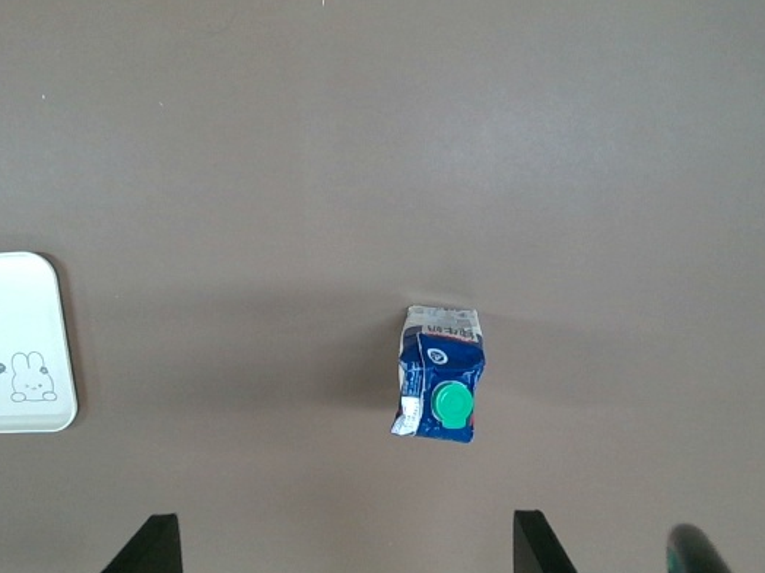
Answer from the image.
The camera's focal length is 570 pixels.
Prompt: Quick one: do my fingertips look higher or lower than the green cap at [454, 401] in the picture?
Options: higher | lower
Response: lower

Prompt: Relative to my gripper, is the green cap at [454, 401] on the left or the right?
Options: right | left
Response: right

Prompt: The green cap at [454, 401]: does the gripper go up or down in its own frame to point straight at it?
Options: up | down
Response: down

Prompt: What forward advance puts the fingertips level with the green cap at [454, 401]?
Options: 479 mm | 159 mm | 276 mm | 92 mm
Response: 276 mm

